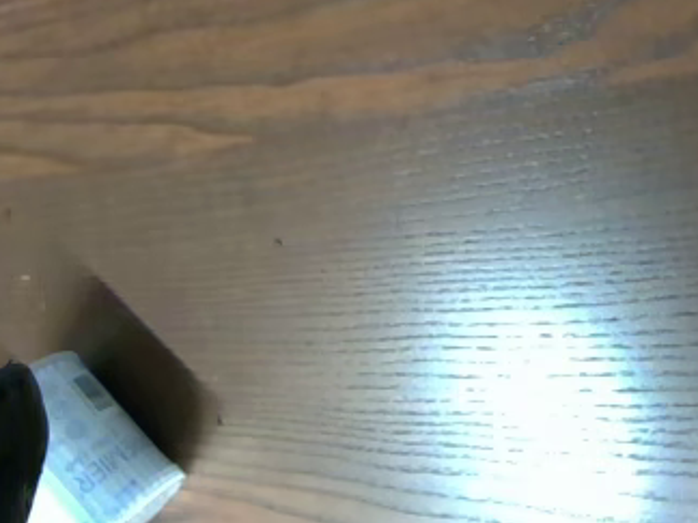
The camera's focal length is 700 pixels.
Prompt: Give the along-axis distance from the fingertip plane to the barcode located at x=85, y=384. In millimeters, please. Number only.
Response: 181

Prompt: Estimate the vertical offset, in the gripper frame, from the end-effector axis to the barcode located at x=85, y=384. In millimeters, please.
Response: down by 157

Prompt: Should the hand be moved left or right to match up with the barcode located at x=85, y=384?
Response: left

